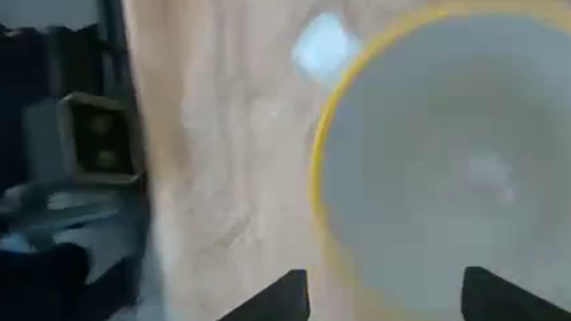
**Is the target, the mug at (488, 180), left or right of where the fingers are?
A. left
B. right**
B. right

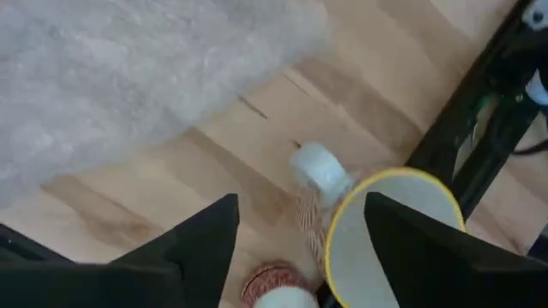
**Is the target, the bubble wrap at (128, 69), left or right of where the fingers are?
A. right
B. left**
B. left

